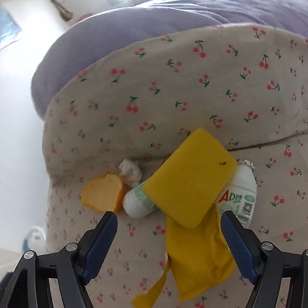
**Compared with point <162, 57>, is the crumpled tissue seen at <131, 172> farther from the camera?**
yes

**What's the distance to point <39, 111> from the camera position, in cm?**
approx. 23.7 cm

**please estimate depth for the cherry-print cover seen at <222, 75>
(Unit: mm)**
approx. 140 mm

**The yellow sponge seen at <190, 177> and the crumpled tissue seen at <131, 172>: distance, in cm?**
approx. 10.5 cm

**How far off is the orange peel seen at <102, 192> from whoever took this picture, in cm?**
approx. 23.2 cm

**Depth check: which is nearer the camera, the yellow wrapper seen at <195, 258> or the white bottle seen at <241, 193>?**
the yellow wrapper

